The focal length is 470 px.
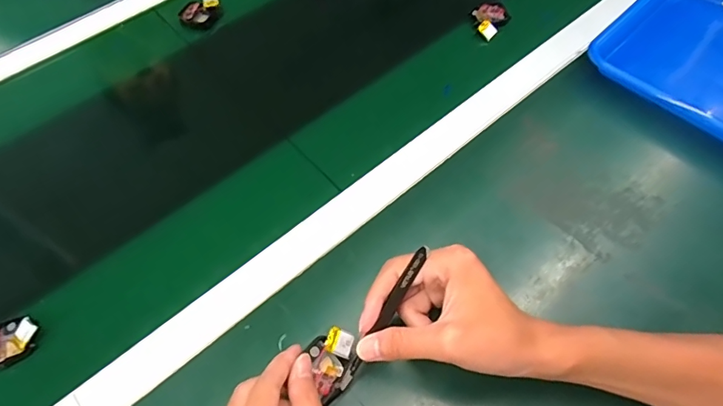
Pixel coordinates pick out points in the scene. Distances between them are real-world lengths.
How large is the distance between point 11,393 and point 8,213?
0.445m

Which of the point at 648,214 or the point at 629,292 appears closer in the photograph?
the point at 629,292

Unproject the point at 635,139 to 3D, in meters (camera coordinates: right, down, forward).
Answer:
(0.294, -0.069, 0.502)

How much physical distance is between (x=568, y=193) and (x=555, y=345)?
18.8cm

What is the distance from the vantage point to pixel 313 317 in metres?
0.395

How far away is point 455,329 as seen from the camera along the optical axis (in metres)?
0.301

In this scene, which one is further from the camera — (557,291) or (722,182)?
(722,182)

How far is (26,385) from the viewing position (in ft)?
1.253

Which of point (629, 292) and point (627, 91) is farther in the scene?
point (627, 91)

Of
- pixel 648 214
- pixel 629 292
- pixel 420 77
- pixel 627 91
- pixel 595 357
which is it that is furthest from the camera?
pixel 420 77

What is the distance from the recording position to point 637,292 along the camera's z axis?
0.399 meters

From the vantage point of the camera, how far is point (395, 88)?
59.9 cm

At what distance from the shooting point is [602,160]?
0.478 metres

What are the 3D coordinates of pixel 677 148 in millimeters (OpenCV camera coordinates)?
(335, -58, 495)

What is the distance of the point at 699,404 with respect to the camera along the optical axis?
321mm

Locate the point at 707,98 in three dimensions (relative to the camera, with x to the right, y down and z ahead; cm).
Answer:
(39.3, -11.9, 53.0)

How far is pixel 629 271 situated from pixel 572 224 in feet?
0.202

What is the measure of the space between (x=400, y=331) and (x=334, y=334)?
0.059 meters

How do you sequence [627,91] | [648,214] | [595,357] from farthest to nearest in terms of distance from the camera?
[627,91], [648,214], [595,357]

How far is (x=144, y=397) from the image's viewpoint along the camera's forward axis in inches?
14.64

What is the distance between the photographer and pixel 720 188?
0.467 meters

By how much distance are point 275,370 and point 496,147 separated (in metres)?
0.306

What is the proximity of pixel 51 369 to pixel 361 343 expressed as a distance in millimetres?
277
